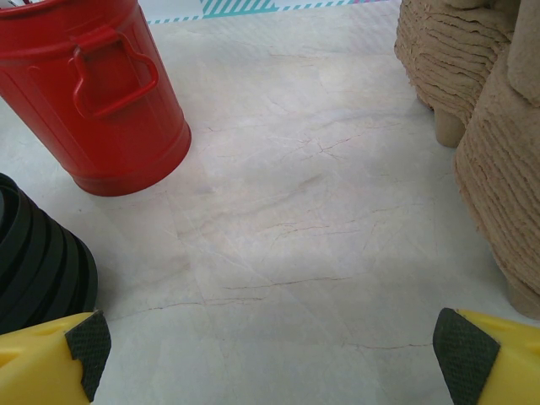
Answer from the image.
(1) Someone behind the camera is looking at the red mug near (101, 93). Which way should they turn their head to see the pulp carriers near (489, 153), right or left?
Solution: right
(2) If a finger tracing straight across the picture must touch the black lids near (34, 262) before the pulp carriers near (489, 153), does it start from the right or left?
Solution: left
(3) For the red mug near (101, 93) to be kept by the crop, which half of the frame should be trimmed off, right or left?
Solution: right
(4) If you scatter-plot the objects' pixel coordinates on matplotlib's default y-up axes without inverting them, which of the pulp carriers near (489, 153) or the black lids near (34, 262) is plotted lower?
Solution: the pulp carriers
